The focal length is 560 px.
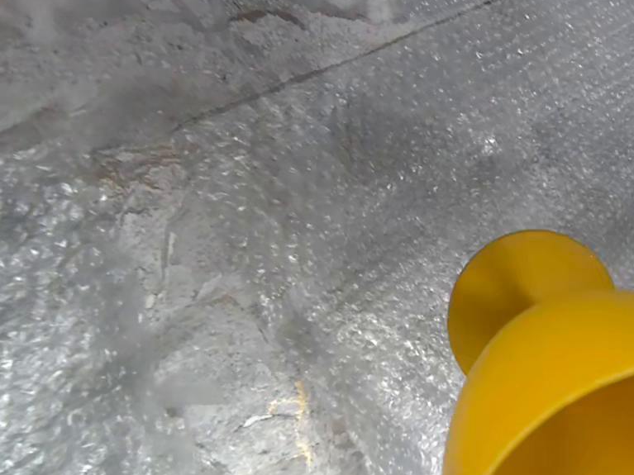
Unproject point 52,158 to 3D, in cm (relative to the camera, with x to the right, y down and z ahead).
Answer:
(-10.3, -3.1, 26.0)

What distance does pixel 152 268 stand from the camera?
0.28m

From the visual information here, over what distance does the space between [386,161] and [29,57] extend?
6.71 inches

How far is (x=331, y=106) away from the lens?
1.020 feet

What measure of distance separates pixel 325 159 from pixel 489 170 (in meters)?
0.12

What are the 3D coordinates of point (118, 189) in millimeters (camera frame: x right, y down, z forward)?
(-81, -20, 271)

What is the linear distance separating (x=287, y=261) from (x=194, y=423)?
0.276 feet

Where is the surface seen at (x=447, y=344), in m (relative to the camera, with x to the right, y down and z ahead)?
(0.086, 0.064, 0.351)

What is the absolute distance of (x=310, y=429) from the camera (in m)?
0.31

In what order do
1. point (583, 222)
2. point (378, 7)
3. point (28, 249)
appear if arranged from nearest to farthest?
point (28, 249) → point (378, 7) → point (583, 222)

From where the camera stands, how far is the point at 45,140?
0.26 m

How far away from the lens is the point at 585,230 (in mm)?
406

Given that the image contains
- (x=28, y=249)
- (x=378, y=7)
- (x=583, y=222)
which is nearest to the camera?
(x=28, y=249)

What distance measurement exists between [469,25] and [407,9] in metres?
0.05

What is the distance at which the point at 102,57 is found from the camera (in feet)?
0.87

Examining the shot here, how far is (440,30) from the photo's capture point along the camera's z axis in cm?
33.9

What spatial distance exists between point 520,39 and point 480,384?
32.7 centimetres

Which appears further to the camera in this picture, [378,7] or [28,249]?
[378,7]

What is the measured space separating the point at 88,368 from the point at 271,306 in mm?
81

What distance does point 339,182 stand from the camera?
0.32 metres

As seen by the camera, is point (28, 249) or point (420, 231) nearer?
point (28, 249)

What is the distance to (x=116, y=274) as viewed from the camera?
272 mm
